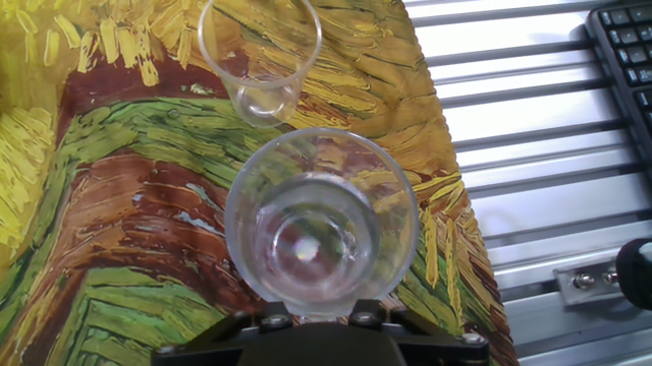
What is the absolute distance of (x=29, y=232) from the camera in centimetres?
32.3

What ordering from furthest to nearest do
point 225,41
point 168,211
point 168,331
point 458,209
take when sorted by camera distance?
point 225,41 > point 458,209 > point 168,211 > point 168,331

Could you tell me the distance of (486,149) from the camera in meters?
0.379

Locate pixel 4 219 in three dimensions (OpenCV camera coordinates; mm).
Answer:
(-228, 28, 324)

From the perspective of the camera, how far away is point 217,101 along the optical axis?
366 mm

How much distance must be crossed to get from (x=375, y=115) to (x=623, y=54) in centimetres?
22.5

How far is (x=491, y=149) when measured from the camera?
0.379 metres

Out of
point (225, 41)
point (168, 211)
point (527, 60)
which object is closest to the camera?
point (168, 211)

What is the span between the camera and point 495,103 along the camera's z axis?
0.392m

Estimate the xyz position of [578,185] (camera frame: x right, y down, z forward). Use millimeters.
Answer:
(204, 5, 379)

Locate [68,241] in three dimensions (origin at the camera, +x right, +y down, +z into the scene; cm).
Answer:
(-18.2, 4.4, 32.4)

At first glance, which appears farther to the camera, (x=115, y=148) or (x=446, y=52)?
(x=446, y=52)

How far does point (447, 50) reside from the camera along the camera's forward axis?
402mm

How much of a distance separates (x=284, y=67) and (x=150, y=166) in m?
0.132

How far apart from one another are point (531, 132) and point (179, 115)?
0.942ft

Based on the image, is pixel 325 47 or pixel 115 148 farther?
pixel 325 47

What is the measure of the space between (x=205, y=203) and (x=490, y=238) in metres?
0.219

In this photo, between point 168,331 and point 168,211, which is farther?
point 168,211

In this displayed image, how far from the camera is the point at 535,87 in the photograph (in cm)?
40.1

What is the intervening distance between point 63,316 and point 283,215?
16.4 cm

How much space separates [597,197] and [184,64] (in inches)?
13.85

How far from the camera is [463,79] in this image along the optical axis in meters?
0.396

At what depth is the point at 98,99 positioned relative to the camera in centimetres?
35.4
